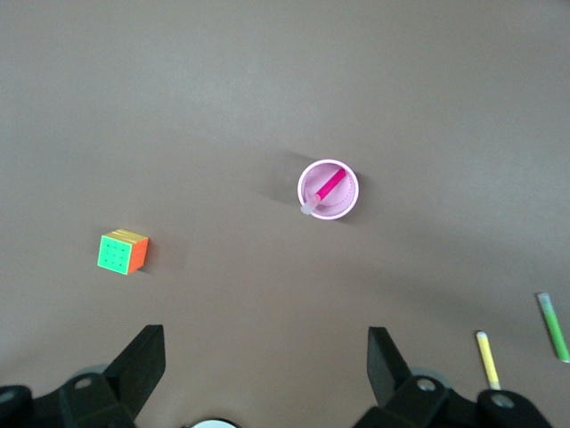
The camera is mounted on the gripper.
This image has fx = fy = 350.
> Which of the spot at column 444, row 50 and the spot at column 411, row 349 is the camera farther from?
the spot at column 411, row 349
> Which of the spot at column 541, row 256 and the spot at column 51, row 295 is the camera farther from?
the spot at column 51, row 295
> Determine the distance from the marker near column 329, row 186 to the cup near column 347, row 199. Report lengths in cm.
roughly 3.7 cm
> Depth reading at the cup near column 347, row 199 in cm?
roughly 56.3 cm
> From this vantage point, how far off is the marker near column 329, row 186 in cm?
roughly 55.5 cm
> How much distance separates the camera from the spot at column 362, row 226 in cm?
roughly 61.8 cm
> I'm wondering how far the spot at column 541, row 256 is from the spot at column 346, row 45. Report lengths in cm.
roughly 48.8 cm
